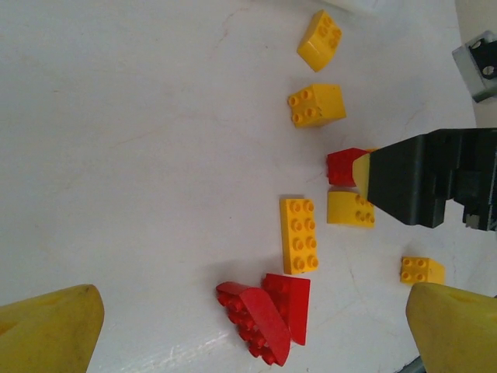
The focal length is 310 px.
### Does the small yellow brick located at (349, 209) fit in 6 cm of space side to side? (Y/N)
Y.

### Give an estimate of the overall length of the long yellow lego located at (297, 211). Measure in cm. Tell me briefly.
Approximately 6.1 cm.

